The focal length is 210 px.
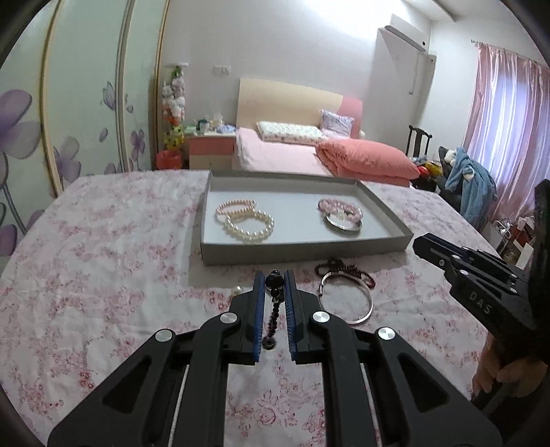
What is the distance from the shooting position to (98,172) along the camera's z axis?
91.7 centimetres

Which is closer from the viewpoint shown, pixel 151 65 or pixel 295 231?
pixel 295 231

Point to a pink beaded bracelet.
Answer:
[340, 208]

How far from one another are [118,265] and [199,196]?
195mm

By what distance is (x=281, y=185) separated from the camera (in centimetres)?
41.9

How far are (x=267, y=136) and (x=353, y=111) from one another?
48.88 inches

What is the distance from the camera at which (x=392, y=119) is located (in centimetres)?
239.8

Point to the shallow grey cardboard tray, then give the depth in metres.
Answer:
(303, 250), 0.255 metres

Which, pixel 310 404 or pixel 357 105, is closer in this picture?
pixel 310 404

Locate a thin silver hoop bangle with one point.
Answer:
[347, 299]

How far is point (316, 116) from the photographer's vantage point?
2.155 m

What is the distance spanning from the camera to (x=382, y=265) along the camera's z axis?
0.282 meters

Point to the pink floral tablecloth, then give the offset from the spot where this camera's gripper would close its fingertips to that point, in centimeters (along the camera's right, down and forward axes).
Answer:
(103, 261), offset (-22.2, 1.5, 7.6)

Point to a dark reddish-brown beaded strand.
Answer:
(344,270)

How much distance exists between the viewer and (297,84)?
77.01 inches

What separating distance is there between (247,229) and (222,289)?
108mm

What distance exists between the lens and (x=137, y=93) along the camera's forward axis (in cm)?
121.9

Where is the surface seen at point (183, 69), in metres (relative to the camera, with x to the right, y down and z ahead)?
(-0.899, -1.522, 1.544)

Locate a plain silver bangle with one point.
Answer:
[344, 227]

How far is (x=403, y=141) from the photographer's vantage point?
2.639m

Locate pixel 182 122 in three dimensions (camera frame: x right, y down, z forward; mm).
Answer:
(-930, -1021, 1819)

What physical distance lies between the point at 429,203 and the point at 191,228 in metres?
0.656

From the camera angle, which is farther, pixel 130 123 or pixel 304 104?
pixel 304 104
